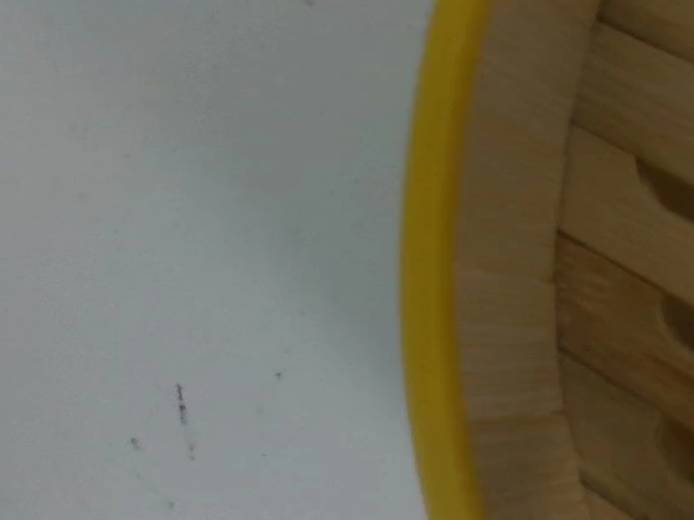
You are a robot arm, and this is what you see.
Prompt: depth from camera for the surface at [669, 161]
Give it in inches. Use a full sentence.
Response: The surface at [669, 161] sits 5.5 in from the camera.

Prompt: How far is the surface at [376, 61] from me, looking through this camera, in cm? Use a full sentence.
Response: In camera coordinates, the surface at [376, 61] has a depth of 21.1 cm.

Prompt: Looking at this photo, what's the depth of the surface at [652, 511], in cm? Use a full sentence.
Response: From the lens, the surface at [652, 511] is about 13.8 cm away.

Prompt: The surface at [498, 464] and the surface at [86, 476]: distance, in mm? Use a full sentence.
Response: The distance from the surface at [498, 464] to the surface at [86, 476] is 139 mm.

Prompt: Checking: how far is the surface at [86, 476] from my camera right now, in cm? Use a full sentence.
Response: Looking through the camera, the surface at [86, 476] is about 24.6 cm away.

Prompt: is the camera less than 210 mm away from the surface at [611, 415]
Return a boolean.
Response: True

